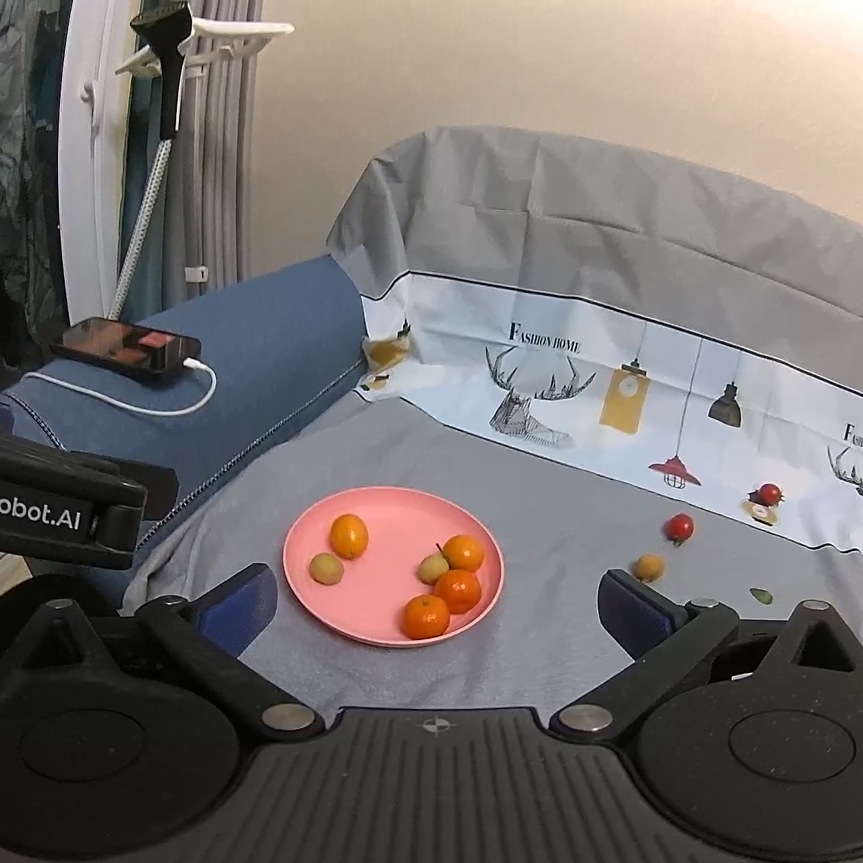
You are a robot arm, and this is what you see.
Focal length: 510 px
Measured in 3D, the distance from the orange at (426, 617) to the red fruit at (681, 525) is 33.0 cm.
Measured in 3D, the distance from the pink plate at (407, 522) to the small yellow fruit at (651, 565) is 25.7 cm.
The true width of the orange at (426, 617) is 3.9 cm.
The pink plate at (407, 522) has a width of 19.8 cm.
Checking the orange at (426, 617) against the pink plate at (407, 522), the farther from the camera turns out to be the pink plate.
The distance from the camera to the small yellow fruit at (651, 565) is 48.1 cm.
